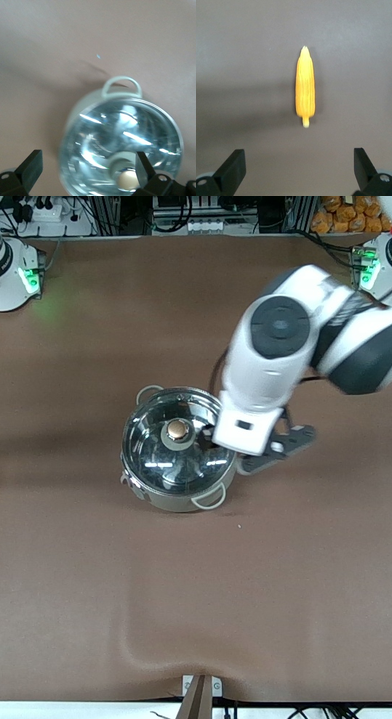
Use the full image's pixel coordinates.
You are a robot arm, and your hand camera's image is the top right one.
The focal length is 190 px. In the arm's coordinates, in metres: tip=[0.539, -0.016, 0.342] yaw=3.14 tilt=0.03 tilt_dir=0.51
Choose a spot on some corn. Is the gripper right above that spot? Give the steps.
Corn: at (305, 88)
Where the gripper would land: (309, 91)
Error right in the picture ≈ -0.011 m
Error up in the picture ≈ 0.009 m
Picture right, in the arm's axes = (cos(yaw), sin(yaw)) = (cos(3.14), sin(3.14)) = (-1.000, 0.002)
Picture up, in the arm's axes = (-sin(yaw), cos(yaw)) = (-0.002, -1.000)
Move = error right × picture right + error up × picture up = -0.011 × (-1.000, 0.002) + 0.009 × (-0.002, -1.000) = (0.011, -0.009) m
Goal = tip + move = (0.539, -0.016) + (0.011, -0.009) = (0.550, -0.025) m
Length of the move = √(0.011² + (-0.009)²) = 0.014 m
Lined up (within 0.02 m)? 0.014 < 0.02, so yes
